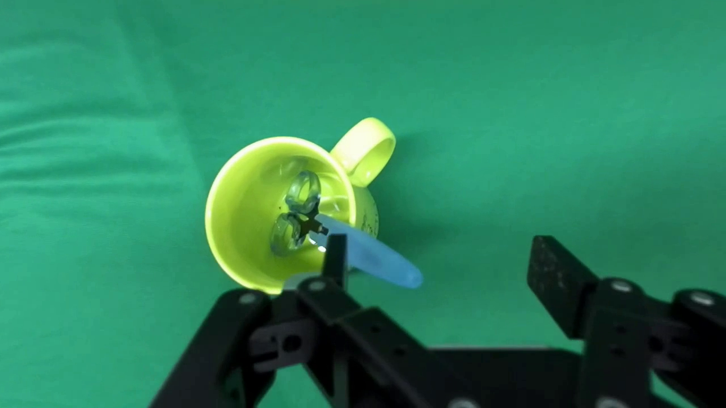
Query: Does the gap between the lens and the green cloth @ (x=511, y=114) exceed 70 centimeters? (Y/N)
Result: N.
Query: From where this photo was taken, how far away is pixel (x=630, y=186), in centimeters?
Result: 28.7 centimeters.
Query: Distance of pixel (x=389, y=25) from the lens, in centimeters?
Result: 32.8 centimeters.
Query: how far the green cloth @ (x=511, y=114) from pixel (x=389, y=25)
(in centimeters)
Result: 11.7 centimeters.
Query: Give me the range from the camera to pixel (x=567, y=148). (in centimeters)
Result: 29.7 centimeters.
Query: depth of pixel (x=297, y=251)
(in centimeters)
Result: 28.6 centimeters.
